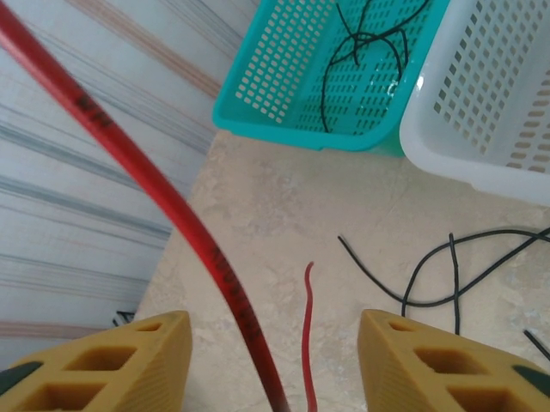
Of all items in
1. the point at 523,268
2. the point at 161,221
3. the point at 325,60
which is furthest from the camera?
the point at 161,221

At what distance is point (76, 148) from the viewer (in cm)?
54.2

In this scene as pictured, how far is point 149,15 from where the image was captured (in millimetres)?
557

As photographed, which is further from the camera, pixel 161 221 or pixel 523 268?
pixel 161 221

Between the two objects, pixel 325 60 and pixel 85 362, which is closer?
pixel 85 362

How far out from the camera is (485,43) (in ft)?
0.855

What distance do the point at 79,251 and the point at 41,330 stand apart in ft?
0.493

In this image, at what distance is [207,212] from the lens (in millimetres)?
558

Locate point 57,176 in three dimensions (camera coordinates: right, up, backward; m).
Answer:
(-0.344, 0.044, -0.535)

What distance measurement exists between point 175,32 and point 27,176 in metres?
0.339

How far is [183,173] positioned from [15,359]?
1.398 feet

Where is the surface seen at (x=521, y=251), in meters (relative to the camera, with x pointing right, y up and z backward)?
(0.193, -0.037, -0.261)

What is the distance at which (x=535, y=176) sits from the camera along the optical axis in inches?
7.09

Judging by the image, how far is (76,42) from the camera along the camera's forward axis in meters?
0.505

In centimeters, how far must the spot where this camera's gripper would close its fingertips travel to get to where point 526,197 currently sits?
16.9

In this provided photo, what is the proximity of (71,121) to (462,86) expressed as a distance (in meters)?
0.537

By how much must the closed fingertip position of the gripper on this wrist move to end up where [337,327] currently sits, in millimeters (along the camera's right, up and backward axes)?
(65, -92, -250)

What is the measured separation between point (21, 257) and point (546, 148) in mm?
684

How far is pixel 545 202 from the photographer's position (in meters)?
0.178

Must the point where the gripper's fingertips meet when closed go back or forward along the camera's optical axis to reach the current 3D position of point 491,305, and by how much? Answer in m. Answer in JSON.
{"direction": "forward", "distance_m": 0.169}

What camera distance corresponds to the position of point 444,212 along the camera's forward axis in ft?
1.012

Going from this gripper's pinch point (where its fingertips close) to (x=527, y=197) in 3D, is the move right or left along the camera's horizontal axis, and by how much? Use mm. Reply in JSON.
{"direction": "right", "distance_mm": 138}

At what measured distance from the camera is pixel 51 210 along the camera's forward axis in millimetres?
542

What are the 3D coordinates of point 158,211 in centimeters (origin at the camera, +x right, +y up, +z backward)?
(-22.3, -1.5, -66.0)

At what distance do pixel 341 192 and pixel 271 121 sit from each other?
15.3 centimetres

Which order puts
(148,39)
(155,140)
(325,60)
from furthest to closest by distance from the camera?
(155,140) > (148,39) > (325,60)

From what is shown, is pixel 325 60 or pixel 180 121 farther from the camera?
pixel 180 121
